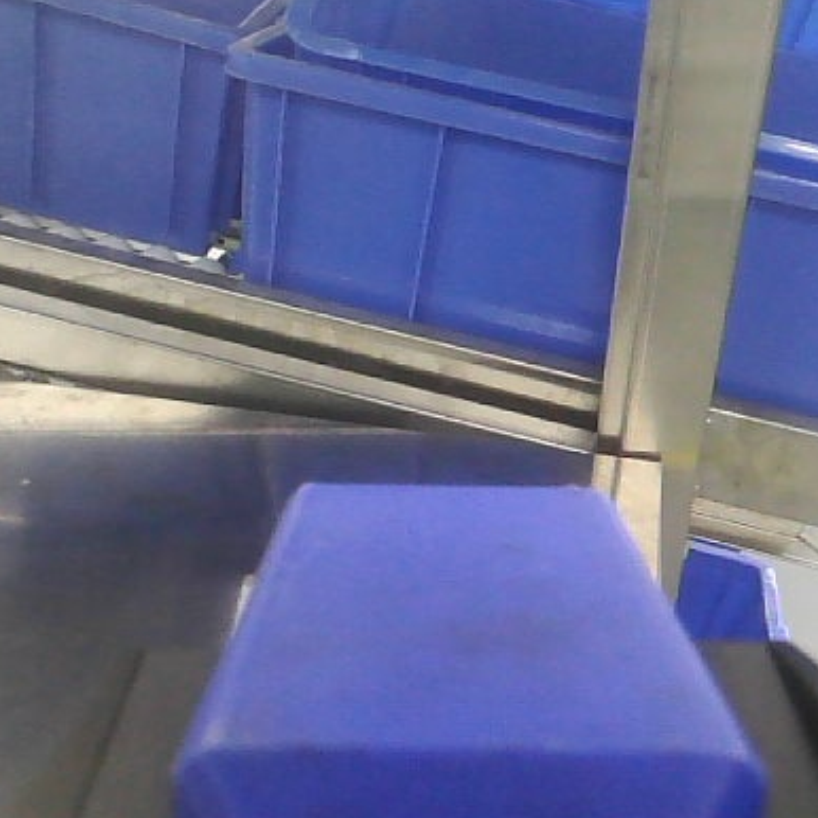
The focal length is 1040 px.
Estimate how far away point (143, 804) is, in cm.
8.5
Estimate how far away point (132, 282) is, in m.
0.693
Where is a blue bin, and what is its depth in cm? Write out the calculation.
Location: (467, 757)
Edge pixels: (191, 731), (738, 731)
Size in pixels = 738 - 191 = 547 px
Physical size ≈ 3.9 cm
Depth = focal length · physical size / size in pixels = 1040 · 3.9 / 547 = 7.4 cm
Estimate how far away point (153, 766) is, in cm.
8.8
